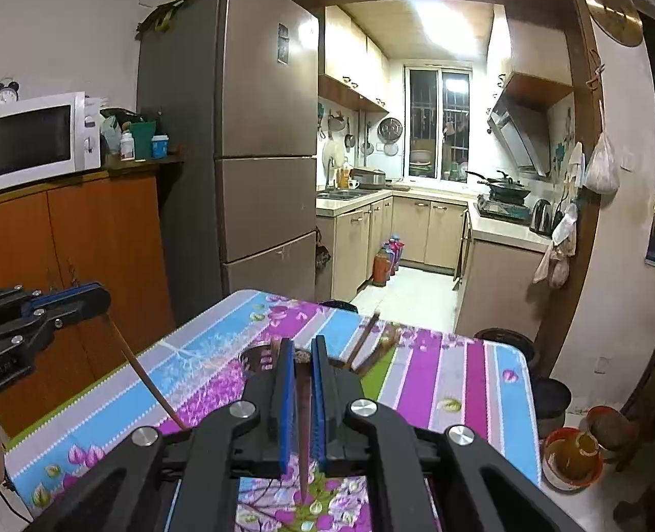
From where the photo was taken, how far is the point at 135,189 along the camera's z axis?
2.885ft

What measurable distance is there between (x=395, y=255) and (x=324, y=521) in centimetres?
274.6

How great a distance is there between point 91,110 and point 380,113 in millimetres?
3155

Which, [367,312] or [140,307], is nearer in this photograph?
[140,307]

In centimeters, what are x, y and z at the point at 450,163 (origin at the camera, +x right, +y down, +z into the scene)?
(143.2, -118.4, 329.6)

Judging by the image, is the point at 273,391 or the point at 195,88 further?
the point at 195,88

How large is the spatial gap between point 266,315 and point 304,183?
732 millimetres

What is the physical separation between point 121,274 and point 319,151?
2.14 m

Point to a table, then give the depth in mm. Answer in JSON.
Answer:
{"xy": [450, 375], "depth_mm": 555}

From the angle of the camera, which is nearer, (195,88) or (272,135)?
(195,88)

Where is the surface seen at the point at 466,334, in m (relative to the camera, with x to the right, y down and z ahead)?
(0.837, 0.399, 1.715)

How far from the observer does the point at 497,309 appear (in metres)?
1.58

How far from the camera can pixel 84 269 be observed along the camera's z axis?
74.6 cm

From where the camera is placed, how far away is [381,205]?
2.78 m

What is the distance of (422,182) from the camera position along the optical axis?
3408 mm

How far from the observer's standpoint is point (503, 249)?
1.46 meters

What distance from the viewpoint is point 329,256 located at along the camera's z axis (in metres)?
1.95

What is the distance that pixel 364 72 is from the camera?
2364 mm

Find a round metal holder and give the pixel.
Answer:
(257, 358)
